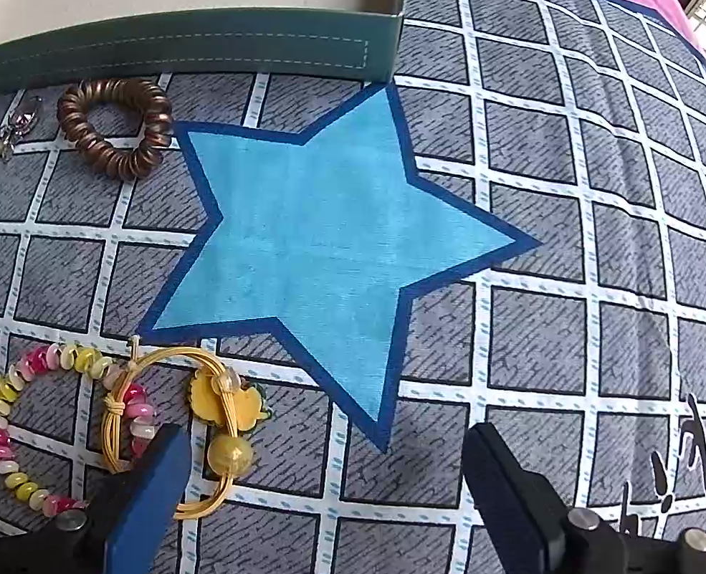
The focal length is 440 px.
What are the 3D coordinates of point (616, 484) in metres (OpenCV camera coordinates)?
(0.097, 0.069, 0.128)

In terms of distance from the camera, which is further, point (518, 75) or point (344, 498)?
point (518, 75)

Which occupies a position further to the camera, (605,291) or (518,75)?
(518,75)

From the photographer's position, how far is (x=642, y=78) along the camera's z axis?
18.0 cm

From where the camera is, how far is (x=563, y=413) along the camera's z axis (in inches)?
5.27

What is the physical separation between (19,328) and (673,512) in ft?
0.87

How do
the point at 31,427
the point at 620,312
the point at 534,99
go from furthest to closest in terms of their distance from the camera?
the point at 534,99 → the point at 620,312 → the point at 31,427

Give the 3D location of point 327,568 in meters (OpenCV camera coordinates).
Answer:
(-0.007, 0.088, 0.117)

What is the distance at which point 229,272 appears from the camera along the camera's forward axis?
14.1 cm

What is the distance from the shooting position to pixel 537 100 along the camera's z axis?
6.57 inches

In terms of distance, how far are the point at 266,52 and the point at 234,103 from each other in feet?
0.08

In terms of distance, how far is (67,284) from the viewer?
13.6 centimetres

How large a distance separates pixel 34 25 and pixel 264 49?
0.16 metres

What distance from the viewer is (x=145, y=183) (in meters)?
0.15

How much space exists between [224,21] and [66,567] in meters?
0.17

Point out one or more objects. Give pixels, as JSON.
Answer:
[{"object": "yellow cord bracelet", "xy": [201, 423]}]

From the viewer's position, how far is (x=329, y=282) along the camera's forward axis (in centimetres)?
14.1

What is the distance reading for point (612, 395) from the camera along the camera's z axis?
135mm
